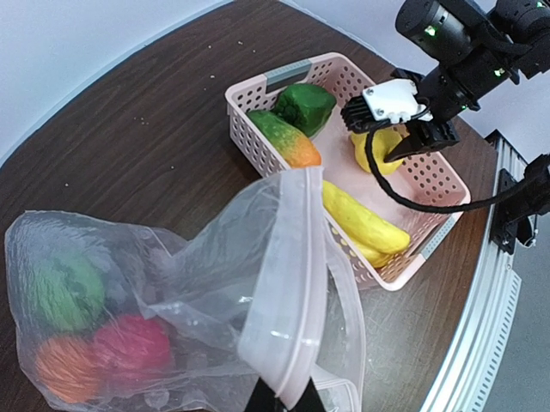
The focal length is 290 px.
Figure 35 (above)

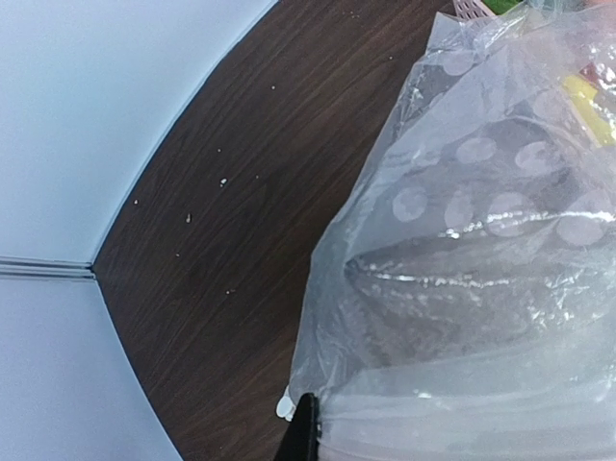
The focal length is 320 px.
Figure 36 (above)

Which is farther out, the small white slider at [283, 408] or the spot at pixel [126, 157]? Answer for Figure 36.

the spot at pixel [126, 157]

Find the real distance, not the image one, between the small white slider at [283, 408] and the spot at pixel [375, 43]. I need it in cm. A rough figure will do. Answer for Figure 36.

43 centimeters

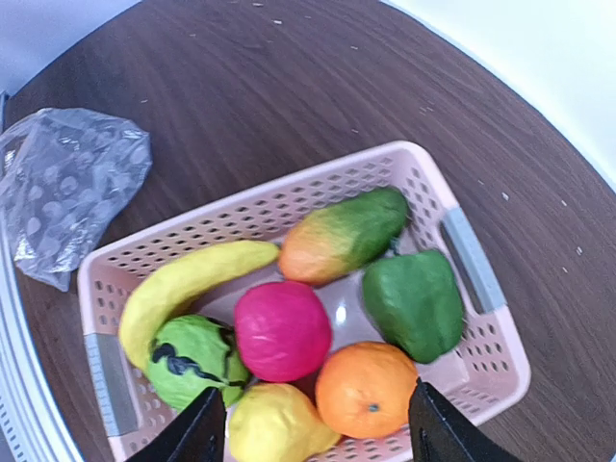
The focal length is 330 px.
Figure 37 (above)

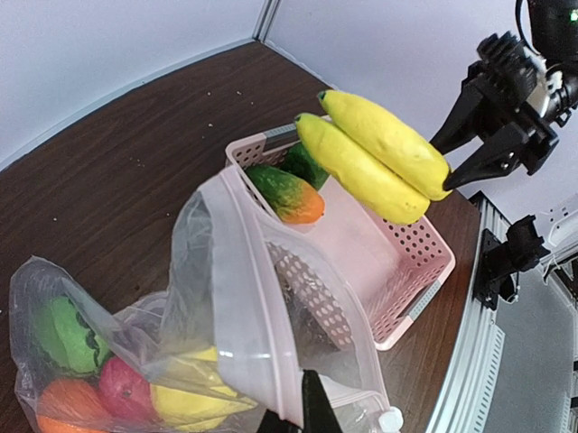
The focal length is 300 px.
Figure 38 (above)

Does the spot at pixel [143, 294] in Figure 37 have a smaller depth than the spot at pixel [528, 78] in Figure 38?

no

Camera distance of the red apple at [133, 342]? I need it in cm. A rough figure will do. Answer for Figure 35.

23 centimeters

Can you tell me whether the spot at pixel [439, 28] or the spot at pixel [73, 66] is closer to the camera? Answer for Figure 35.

the spot at pixel [439, 28]

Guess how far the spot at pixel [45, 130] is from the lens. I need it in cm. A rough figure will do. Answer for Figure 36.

35 centimeters

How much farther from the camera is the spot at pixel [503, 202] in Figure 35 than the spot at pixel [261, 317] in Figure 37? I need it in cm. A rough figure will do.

24 centimeters

